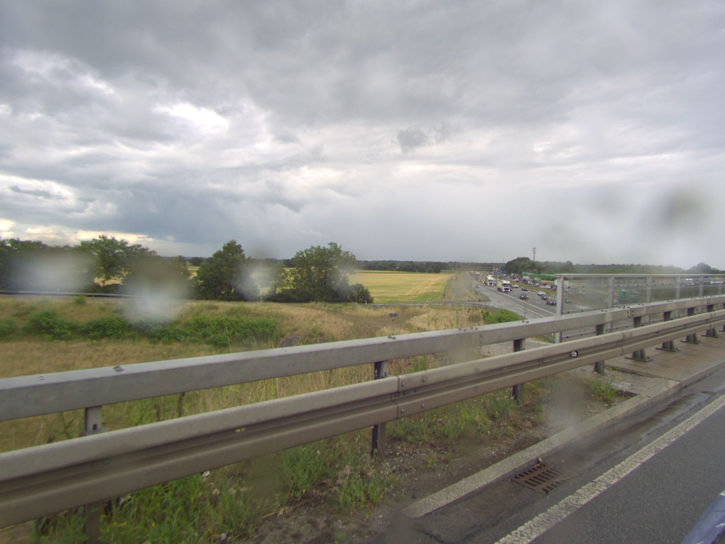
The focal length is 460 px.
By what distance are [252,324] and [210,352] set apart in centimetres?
883

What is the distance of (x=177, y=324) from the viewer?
2977 inches

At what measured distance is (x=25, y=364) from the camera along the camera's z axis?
54.9 m

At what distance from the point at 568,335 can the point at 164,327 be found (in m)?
76.5

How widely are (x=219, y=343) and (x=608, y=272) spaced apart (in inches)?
2619

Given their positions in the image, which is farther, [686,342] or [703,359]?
[686,342]

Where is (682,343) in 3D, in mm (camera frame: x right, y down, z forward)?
(5769, 1236, 8137)

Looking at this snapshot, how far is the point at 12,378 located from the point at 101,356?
1099cm

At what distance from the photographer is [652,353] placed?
7.01m

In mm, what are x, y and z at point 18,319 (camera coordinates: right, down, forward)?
(-54171, 7228, 72561)

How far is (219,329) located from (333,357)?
2474 cm

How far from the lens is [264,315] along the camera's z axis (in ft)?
248

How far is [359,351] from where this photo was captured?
58.0m

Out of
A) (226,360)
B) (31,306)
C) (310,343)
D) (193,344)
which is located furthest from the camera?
(31,306)

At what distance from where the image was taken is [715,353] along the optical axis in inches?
293

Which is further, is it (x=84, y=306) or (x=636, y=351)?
(x=84, y=306)

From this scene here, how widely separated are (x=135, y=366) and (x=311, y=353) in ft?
68.7

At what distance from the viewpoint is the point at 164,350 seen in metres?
64.9

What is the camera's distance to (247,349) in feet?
213

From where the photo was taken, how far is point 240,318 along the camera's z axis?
73985 mm

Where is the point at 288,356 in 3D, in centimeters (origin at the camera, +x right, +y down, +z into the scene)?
(-978, 1072, 6036)

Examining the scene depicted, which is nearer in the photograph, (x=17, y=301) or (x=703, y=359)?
(x=703, y=359)

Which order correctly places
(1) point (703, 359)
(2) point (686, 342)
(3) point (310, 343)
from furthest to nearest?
(3) point (310, 343)
(2) point (686, 342)
(1) point (703, 359)
